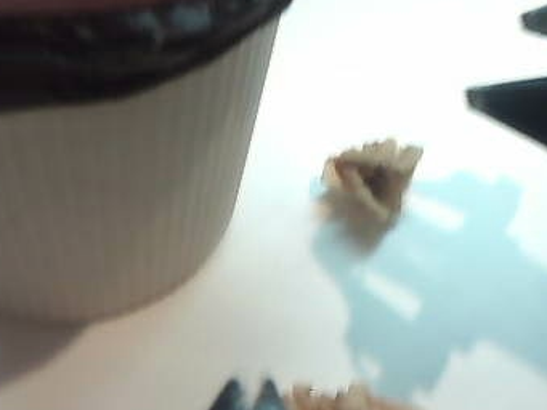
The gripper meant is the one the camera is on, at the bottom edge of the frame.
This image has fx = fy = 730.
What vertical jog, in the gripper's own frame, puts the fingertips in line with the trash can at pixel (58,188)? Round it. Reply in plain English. The gripper should go 9 cm down.
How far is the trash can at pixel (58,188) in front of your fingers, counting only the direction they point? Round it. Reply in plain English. It's 18 cm.
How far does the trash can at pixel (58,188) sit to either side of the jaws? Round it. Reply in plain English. 10 cm left.
